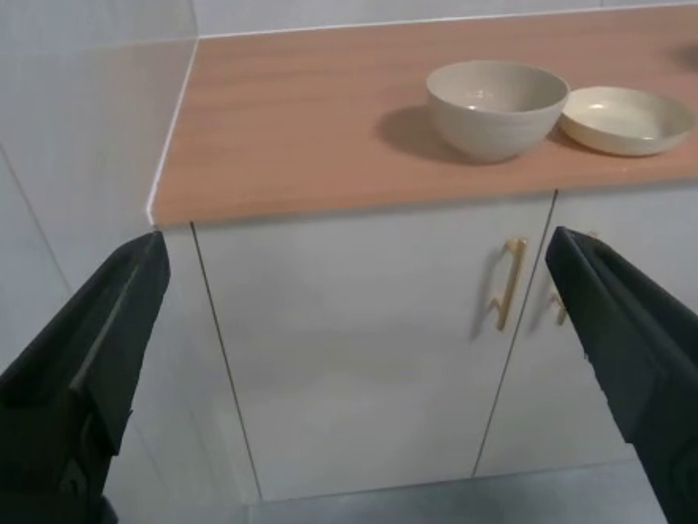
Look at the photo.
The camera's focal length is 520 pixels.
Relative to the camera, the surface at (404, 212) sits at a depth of 0.500 m.
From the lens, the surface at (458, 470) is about 1.037 m away.
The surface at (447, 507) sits 1.023 m from the camera.
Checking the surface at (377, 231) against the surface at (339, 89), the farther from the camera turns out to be the surface at (339, 89).
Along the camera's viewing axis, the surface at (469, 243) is 0.541 m out.
